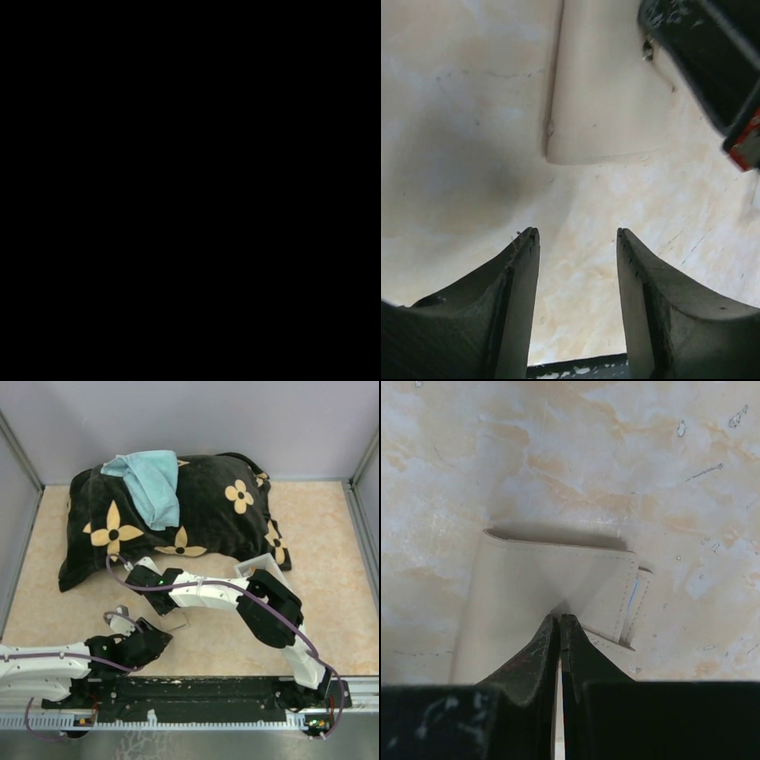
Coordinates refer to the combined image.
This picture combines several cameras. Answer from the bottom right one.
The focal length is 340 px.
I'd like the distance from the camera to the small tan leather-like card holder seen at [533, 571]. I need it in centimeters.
Maybe 15.1cm.
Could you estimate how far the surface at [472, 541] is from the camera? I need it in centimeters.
14.5cm.
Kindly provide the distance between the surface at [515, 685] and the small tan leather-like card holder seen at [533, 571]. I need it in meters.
That's roughly 0.081m.
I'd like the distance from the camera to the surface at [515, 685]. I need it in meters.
Depth: 0.074m.
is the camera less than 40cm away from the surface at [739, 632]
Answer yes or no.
yes
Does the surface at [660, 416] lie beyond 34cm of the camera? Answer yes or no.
no
